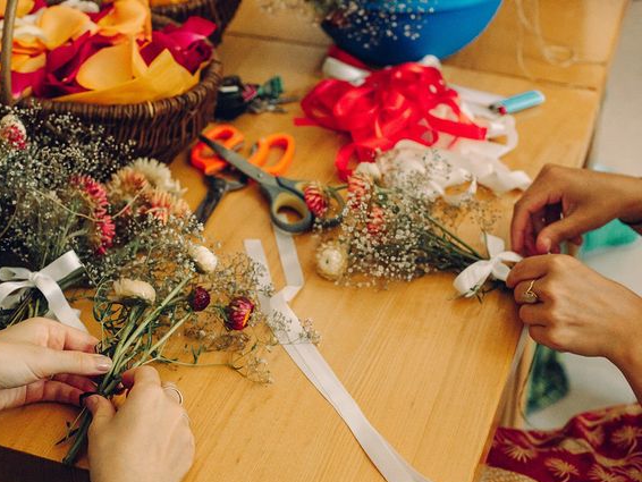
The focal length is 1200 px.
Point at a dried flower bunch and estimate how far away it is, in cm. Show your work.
Position in the image: (399, 225)
Edge pixels: (318, 250), (490, 206)
Size in pixels = sqrt((490 - 318)**2 + (250 - 206)**2) = 178 px
True size ~ 18.0 cm
Distance = focal length * true size / size in pixels = 1200 * 18.0 / 178 = 121.3 cm
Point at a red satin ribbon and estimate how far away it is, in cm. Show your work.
Position in the image: (386, 111)
Edge pixels: (295, 120), (481, 127)
Size in pixels = sqrt((481 - 295)**2 + (127 - 120)**2) = 186 px
True size ~ 21.4 cm
Distance = focal length * true size / size in pixels = 1200 * 21.4 / 186 = 138.1 cm
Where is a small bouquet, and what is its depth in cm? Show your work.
Position in the image: (175, 311)
Edge pixels: (68, 426), (256, 279)
Size in pixels = sqrt((256 - 68)**2 + (426 - 279)**2) = 239 px
True size ~ 22.6 cm
Distance = focal length * true size / size in pixels = 1200 * 22.6 / 239 = 113.5 cm
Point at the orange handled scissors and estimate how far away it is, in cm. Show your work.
Position in the image: (221, 165)
Edge pixels: (205, 178), (289, 135)
Size in pixels = sqrt((289 - 205)**2 + (178 - 135)**2) = 94 px
True size ~ 10.8 cm
Distance = focal length * true size / size in pixels = 1200 * 10.8 / 94 = 137.9 cm
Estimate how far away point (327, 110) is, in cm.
143.8
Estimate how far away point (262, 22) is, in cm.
168.8
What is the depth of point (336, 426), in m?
1.071
